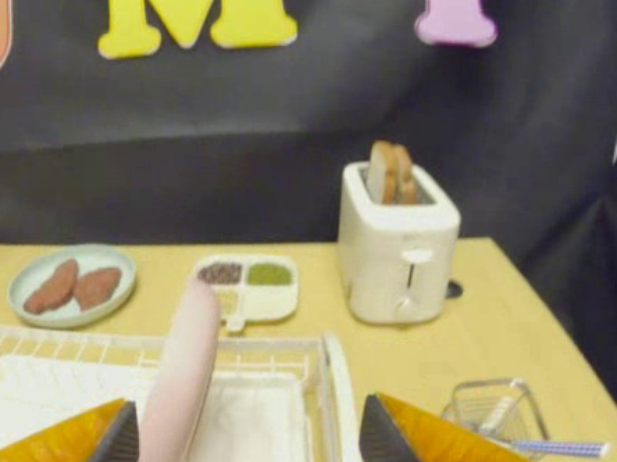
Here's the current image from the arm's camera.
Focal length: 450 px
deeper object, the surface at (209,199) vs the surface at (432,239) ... The surface at (209,199).
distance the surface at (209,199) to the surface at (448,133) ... 471 mm.
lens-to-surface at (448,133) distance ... 803 mm.
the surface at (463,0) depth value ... 678 mm.
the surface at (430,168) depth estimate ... 832 mm.
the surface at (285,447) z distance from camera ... 365 mm.
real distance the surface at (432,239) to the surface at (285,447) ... 296 mm.
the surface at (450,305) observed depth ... 591 mm.
